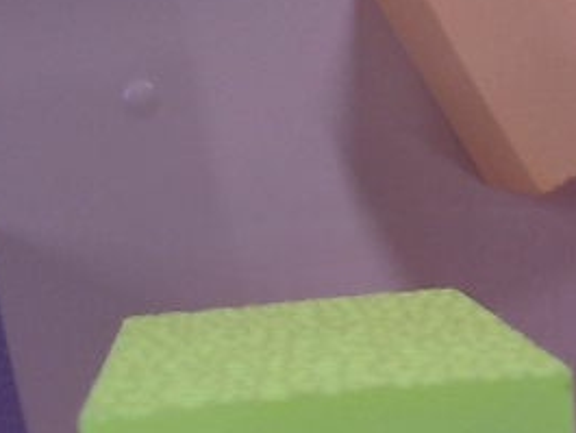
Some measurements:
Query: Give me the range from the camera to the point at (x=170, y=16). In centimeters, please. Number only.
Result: 24.9
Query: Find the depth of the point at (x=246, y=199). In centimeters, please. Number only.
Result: 25.0
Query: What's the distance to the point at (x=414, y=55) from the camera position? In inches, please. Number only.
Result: 9.5
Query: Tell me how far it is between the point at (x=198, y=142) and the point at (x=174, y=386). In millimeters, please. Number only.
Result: 159
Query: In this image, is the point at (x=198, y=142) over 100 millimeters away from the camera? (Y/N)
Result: Y
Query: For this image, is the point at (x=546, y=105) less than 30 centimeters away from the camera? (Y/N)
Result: Y
